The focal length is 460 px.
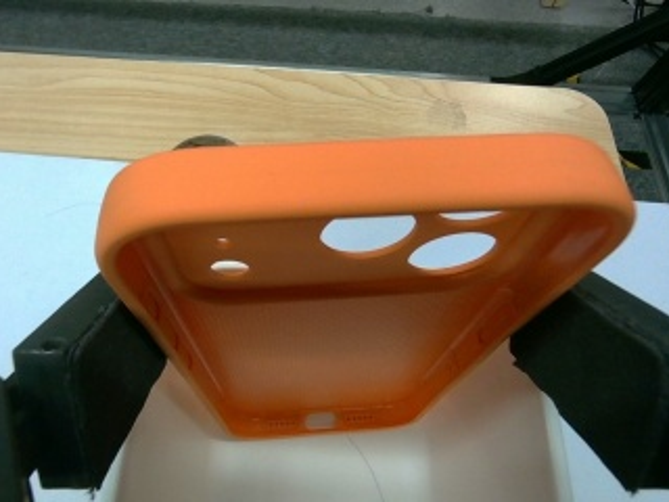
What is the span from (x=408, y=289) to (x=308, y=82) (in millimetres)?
247

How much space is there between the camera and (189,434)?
0.595 feet

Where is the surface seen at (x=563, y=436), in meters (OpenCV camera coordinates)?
(0.093, 0.076, 0.193)

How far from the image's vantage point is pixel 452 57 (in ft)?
3.844

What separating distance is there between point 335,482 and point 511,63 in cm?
123.1

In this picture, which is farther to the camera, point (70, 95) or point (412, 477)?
point (70, 95)

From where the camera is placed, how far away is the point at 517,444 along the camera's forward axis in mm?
188

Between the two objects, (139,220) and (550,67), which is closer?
(139,220)

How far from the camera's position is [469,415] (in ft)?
0.625

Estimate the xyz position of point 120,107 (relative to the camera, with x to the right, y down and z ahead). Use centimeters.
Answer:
(-13.7, -9.1, 27.9)

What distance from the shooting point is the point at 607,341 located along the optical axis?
0.240 feet

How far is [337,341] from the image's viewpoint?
101mm

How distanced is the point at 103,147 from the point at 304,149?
25.6cm

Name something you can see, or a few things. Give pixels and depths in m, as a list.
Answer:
- orange silicone phone case (360, 272): 0.078 m

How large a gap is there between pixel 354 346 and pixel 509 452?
0.392 feet

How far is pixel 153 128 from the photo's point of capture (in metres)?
0.273

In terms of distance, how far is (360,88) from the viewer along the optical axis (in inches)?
11.71

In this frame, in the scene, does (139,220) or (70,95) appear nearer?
(139,220)
